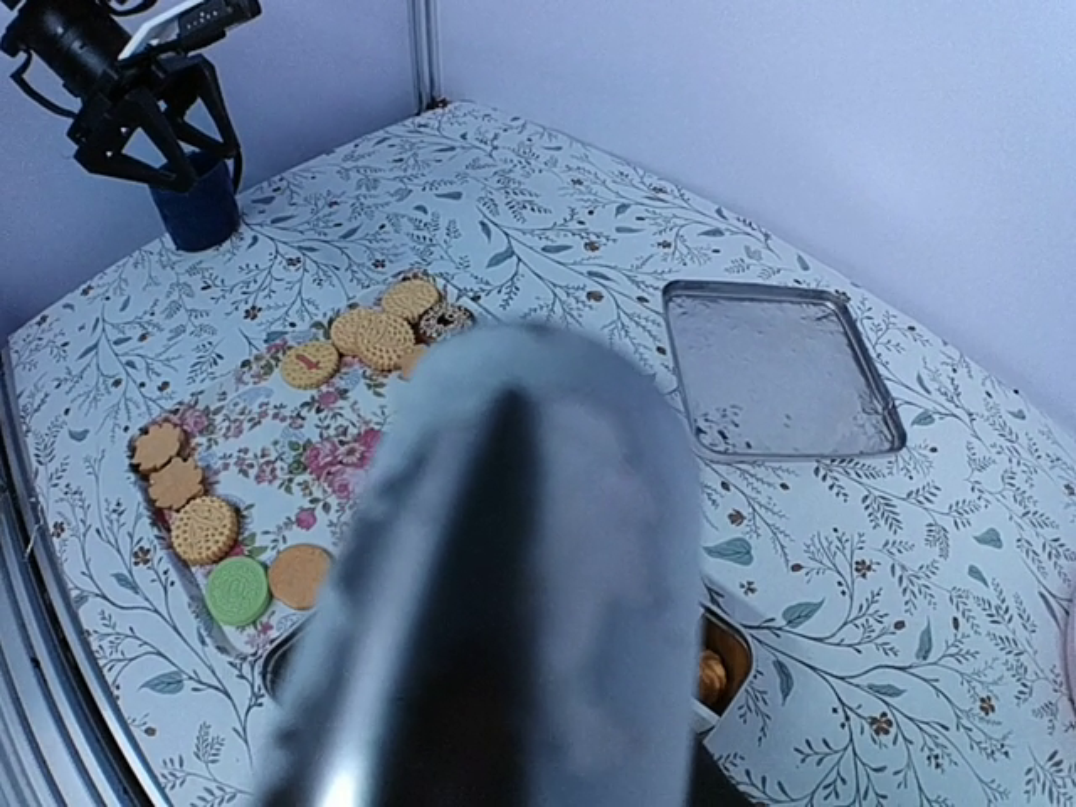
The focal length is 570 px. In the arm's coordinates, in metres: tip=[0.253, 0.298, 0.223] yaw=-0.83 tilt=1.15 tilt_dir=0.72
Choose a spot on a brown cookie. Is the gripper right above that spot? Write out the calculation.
Brown cookie: pixel (300, 567)
Spot straight below the gripper: (536, 769)
Error right in the image: about -0.140 m
Error up in the image: about 0.109 m
Image right, in the arm's axes = (cos(yaw), sin(yaw)) = (cos(-0.83), sin(-0.83)) = (0.675, -0.738)
Image up, in the arm's axes = (-sin(yaw), cos(yaw)) = (0.738, 0.675)
Move = error right * image right + error up * image up = -0.140 * (0.675, -0.738) + 0.109 * (0.738, 0.675) = (-0.014, 0.177) m
Goal = tip + move = (0.253, 0.298) + (-0.014, 0.177) = (0.239, 0.475) m
Distance to move = sqrt((-0.014)^2 + 0.177^2) = 0.178 m
Lined up (within 0.02 m)? 0.178 >= 0.02, so no
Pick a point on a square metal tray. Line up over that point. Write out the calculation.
Square metal tray: pixel (779, 379)
Spot straight below the gripper: (536, 769)
Error right in the image: about 0.197 m
Error up in the image: about 0.269 m
Image right, in the arm's axes = (cos(yaw), sin(yaw)) = (cos(-0.83), sin(-0.83)) = (0.675, -0.738)
Image up, in the arm's axes = (-sin(yaw), cos(yaw)) = (0.738, 0.675)
Move = error right * image right + error up * image up = 0.197 * (0.675, -0.738) + 0.269 * (0.738, 0.675) = (0.331, 0.036) m
Goal = tip + move = (0.253, 0.298) + (0.331, 0.036) = (0.584, 0.334) m
Distance to move = sqrt(0.331^2 + 0.036^2) = 0.333 m
Lined up already (within 0.02 m)? 0.333 >= 0.02, so no
